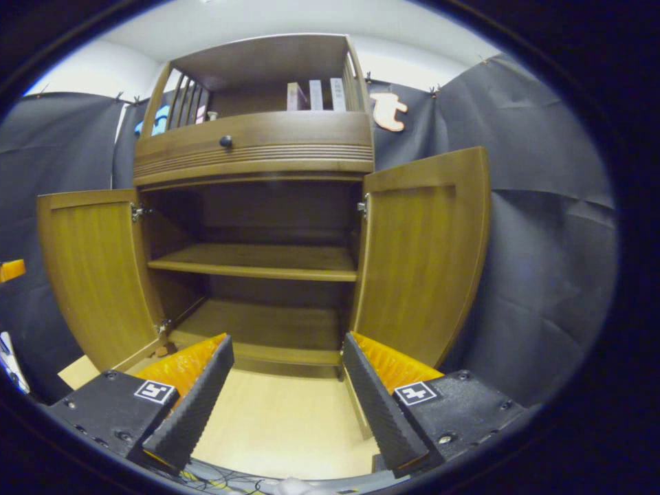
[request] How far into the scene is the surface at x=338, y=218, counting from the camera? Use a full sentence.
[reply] The surface at x=338, y=218 has a depth from the camera of 0.748 m.
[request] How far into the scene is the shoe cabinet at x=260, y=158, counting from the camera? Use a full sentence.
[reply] The shoe cabinet at x=260, y=158 has a depth from the camera of 0.371 m.
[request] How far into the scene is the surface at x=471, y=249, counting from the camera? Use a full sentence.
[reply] The surface at x=471, y=249 has a depth from the camera of 0.157 m.
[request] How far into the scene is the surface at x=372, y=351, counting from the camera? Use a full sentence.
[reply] The surface at x=372, y=351 has a depth from the camera of 0.123 m.
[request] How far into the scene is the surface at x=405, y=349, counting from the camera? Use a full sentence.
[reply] The surface at x=405, y=349 has a depth from the camera of 0.243 m.
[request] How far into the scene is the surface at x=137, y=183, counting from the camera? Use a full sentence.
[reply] The surface at x=137, y=183 has a depth from the camera of 0.342 m.
